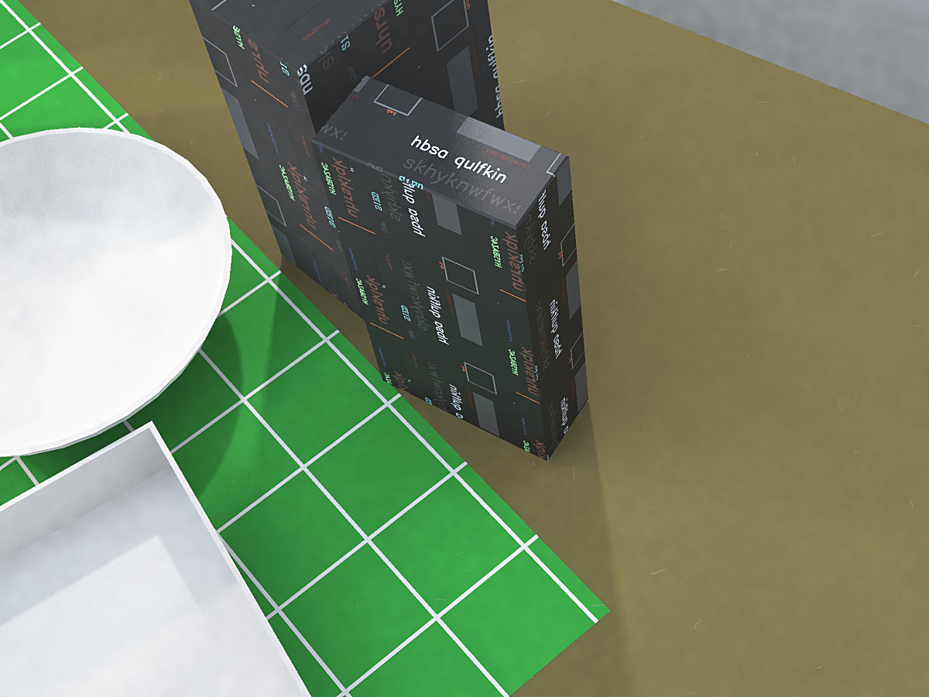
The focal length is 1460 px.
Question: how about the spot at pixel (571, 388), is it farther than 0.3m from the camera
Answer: yes

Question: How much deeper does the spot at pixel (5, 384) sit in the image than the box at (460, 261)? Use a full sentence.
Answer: The difference in camera distance, the spot at pixel (5, 384) minus the box at (460, 261), is 0.149m.

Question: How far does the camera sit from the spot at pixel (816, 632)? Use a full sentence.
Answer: Along the camera's viewing axis, the spot at pixel (816, 632) is 0.579m out.

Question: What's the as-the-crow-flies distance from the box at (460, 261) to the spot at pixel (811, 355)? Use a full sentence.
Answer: A string stretched from the box at (460, 261) to the spot at pixel (811, 355) would measure 0.196m.

